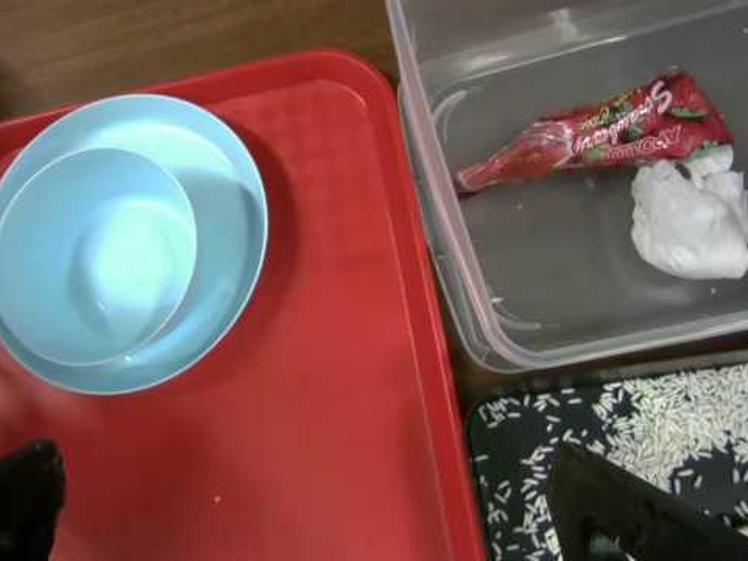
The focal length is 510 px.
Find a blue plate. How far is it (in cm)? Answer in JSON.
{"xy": [151, 125], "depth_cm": 32.1}
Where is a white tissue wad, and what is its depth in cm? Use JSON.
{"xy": [692, 215], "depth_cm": 23.2}
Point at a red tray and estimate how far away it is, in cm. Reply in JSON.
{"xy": [284, 457], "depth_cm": 27.3}
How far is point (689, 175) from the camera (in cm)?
24.3
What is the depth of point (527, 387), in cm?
25.8
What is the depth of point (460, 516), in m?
0.24
